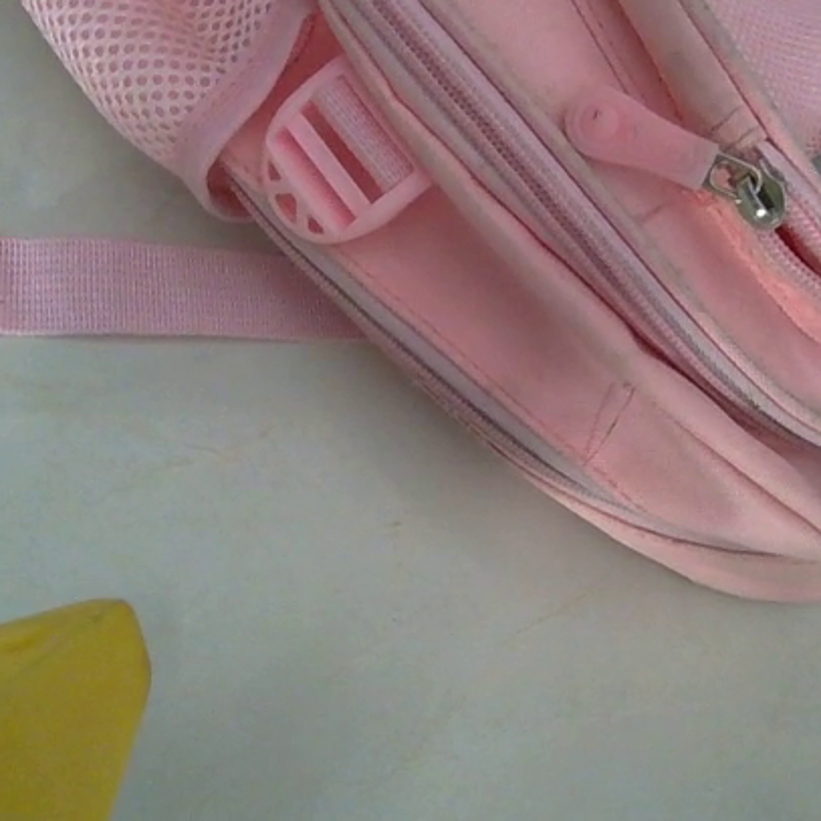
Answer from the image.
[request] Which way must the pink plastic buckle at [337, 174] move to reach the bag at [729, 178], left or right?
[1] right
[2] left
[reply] 1
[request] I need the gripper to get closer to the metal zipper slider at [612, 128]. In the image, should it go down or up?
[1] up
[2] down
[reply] 1
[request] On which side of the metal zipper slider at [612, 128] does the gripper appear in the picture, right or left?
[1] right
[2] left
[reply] 2
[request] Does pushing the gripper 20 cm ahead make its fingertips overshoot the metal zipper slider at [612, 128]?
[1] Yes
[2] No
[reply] 1
